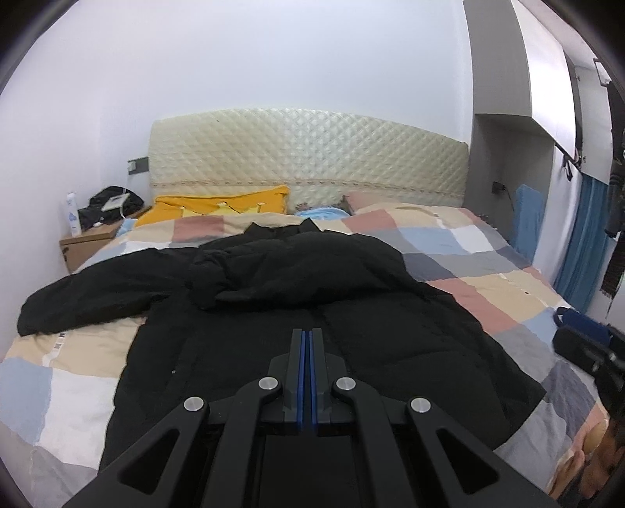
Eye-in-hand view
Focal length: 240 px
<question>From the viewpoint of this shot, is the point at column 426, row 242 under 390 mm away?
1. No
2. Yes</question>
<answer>1</answer>
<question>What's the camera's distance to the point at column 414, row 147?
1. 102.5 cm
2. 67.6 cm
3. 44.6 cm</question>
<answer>1</answer>
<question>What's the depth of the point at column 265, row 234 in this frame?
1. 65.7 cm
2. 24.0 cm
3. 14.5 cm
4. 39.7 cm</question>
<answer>1</answer>
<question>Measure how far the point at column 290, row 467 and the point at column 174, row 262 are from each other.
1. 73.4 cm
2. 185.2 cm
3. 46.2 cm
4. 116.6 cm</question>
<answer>3</answer>
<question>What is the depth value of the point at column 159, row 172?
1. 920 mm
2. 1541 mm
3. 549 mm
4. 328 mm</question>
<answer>1</answer>
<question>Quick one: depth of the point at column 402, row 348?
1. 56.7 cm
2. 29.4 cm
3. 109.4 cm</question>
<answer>2</answer>
